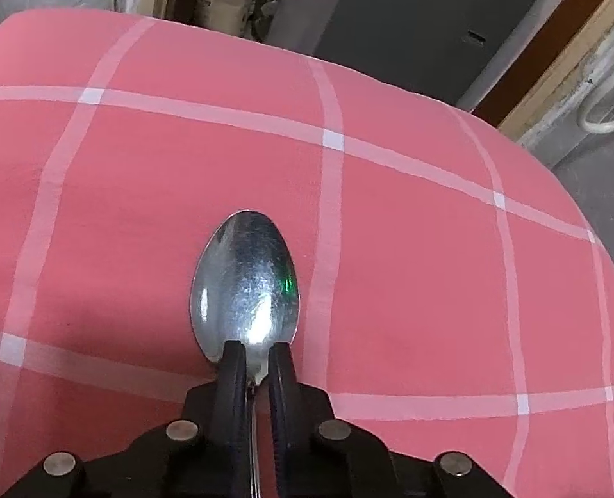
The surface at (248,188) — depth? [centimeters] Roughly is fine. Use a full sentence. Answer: Measured from the camera, the surface at (248,188) is 14 cm away.
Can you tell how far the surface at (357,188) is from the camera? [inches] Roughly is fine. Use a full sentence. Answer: Measured from the camera, the surface at (357,188) is 6 in away.
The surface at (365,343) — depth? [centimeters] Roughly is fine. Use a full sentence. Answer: Seen from the camera, the surface at (365,343) lies at a depth of 14 cm.
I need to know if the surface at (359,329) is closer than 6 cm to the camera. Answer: no
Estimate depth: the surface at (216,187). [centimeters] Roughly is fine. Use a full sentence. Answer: Seen from the camera, the surface at (216,187) lies at a depth of 14 cm.
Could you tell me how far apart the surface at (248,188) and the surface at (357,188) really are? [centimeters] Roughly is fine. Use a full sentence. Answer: The surface at (248,188) and the surface at (357,188) sit about 5 cm from each other.
